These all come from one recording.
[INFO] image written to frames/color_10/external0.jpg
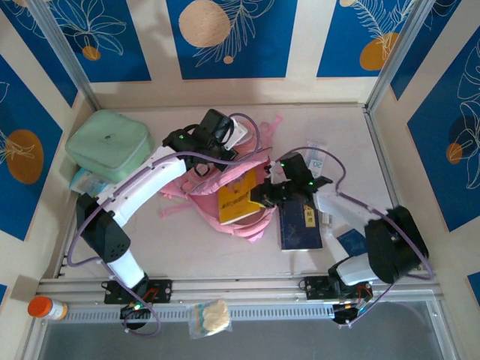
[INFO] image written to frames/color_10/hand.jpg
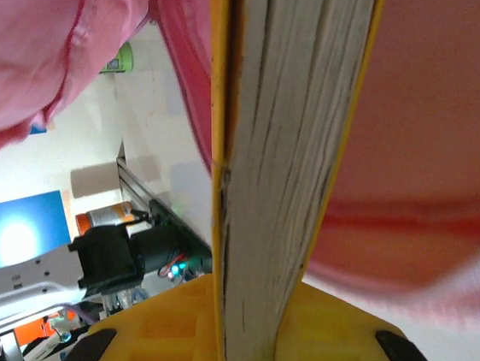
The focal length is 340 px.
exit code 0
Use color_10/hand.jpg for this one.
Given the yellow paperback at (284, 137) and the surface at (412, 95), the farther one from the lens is the surface at (412, 95).
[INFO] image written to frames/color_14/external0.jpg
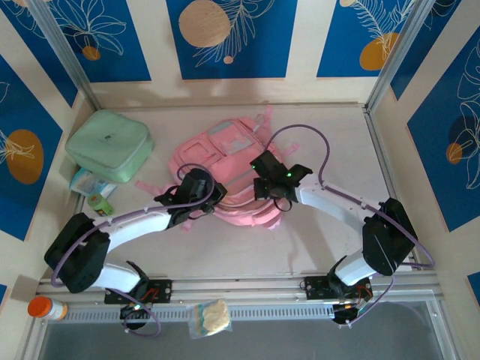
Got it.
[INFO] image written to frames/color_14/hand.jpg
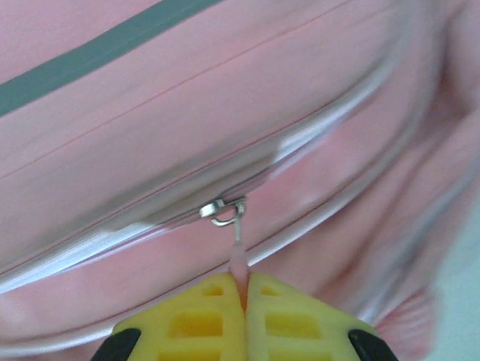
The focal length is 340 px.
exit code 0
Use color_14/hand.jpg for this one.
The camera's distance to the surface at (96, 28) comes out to 13.7 cm.
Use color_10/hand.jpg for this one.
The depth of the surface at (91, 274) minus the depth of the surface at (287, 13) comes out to 36.7 cm.
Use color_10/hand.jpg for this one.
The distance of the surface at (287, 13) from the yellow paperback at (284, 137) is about 1.6 cm.
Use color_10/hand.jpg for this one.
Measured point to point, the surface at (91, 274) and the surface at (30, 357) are 99.6 cm apart.
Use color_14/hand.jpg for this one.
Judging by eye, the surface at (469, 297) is 18.4 cm from the camera.
